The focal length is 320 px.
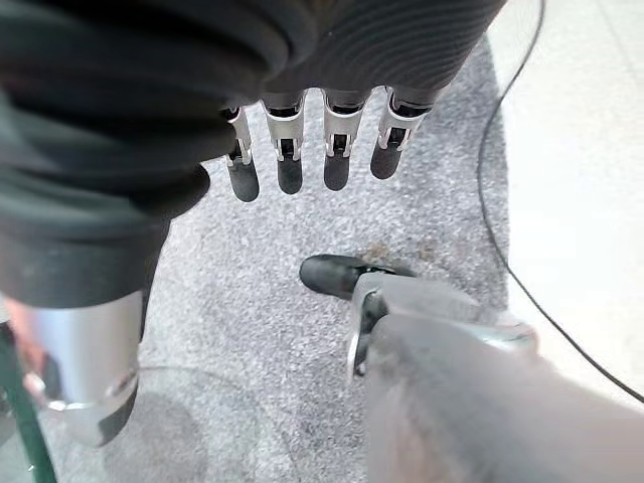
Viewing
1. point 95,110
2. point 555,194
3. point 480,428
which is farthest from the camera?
point 555,194

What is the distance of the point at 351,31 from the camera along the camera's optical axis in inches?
2.62

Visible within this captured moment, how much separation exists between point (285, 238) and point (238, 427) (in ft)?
1.089

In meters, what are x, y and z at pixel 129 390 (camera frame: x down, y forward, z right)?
(0.029, 0.070, -0.039)

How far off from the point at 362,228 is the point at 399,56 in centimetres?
46.1

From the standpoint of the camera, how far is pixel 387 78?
8.7 cm

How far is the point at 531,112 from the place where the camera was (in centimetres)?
52.3

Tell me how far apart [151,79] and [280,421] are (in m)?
0.577

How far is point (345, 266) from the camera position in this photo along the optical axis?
506 mm

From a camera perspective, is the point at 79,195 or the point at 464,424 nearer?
the point at 79,195

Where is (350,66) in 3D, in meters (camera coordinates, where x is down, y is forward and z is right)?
(-0.047, 0.079, 0.010)

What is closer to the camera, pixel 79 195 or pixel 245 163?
pixel 79 195

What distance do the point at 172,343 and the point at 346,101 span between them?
568 mm

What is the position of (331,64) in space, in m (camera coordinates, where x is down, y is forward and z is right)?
(-0.046, 0.077, 0.006)

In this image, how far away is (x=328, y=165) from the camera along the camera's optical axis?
0.605 ft

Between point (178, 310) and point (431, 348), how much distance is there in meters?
0.515

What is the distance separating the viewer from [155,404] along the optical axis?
1.892 ft

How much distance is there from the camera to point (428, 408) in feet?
0.426

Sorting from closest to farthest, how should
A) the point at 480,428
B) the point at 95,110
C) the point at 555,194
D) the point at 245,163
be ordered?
1. the point at 95,110
2. the point at 480,428
3. the point at 245,163
4. the point at 555,194

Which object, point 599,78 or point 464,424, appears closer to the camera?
point 464,424

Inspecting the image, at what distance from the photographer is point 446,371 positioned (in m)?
0.146

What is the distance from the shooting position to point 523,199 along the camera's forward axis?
517mm

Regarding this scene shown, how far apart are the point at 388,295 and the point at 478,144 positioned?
449 millimetres
